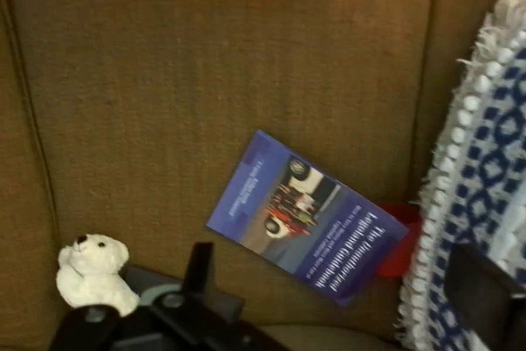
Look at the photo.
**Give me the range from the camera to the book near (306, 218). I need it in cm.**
58.3

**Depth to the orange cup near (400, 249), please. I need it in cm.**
56.7

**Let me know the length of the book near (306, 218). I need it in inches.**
9.0

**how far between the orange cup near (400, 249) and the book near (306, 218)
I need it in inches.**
5.1

